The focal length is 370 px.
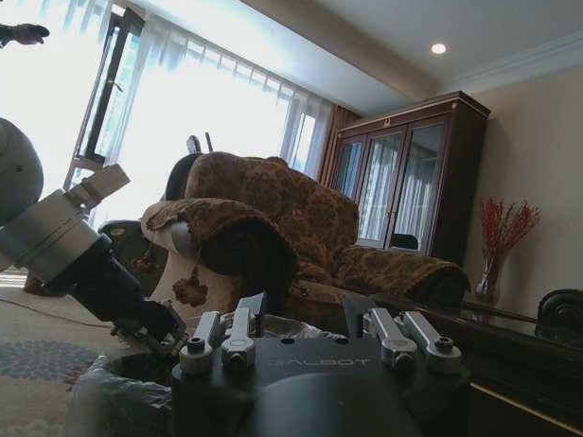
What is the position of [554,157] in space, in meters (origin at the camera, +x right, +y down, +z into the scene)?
(1.839, -0.428, 2.588)

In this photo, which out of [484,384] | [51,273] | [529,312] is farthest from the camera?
[529,312]

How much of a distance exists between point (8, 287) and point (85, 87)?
177.8cm

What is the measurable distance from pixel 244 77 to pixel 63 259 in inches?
146.79

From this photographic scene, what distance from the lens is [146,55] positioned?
3.257 m

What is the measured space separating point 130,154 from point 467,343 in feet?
10.502

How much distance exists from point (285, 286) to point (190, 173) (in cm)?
80.8

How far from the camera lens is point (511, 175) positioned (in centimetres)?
282.0

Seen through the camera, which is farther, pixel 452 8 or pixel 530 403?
pixel 452 8

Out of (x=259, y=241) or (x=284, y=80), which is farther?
(x=284, y=80)

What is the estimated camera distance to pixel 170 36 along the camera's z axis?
11.041ft

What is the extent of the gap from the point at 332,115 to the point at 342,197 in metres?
2.455

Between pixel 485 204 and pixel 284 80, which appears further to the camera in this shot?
pixel 284 80

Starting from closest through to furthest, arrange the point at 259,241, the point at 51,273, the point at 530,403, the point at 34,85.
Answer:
1. the point at 51,273
2. the point at 530,403
3. the point at 259,241
4. the point at 34,85

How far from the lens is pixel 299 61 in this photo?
346.0 cm

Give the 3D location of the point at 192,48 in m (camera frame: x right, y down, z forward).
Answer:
(-0.933, -1.602, 3.469)

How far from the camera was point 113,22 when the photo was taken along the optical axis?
10.256 ft

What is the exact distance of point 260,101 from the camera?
383.4 cm

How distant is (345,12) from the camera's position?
2947 millimetres

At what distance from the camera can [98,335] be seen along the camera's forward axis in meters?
1.643

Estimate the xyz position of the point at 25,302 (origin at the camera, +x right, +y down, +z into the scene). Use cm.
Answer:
(-137.6, 43.3, 187.4)

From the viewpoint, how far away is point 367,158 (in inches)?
145.34

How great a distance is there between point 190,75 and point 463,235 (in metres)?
2.807
